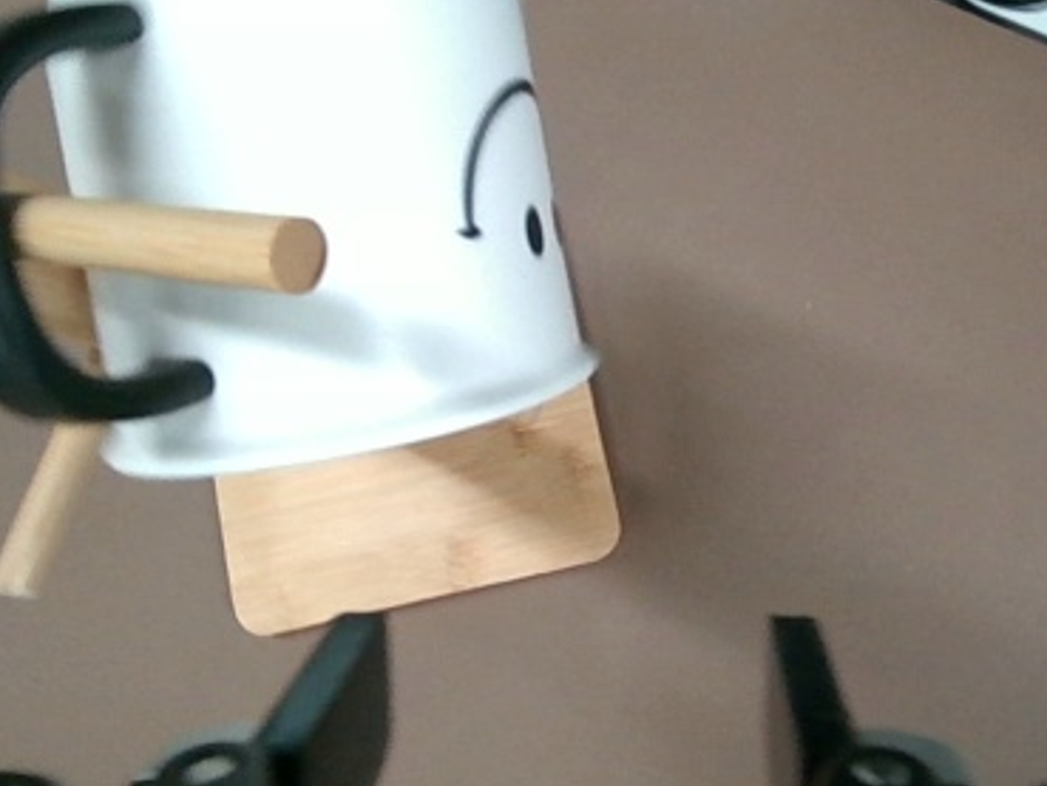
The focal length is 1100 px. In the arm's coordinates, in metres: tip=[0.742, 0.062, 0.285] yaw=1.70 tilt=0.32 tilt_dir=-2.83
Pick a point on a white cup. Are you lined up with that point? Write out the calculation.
White cup: pixel (327, 66)
Spot straight below the gripper: (663, 605)
Error right in the picture ≈ -0.038 m
Error up in the picture ≈ 0.101 m
Picture right, in the arm's axes = (cos(yaw), sin(yaw)) = (cos(1.70), sin(1.70)) = (-0.129, 0.992)
Picture up, in the arm's axes = (-sin(yaw), cos(yaw)) = (-0.992, -0.129)
Move = error right × picture right + error up × picture up = -0.038 × (-0.129, 0.992) + 0.101 × (-0.992, -0.129) = (-0.095, -0.051) m
Target = tip + move = (0.742, 0.062) + (-0.095, -0.051) = (0.647, 0.011) m
Length of the move = √((-0.095)² + (-0.051)²) = 0.108 m
Lined up (within 0.02 m)? 0.108 ≥ 0.02, so no
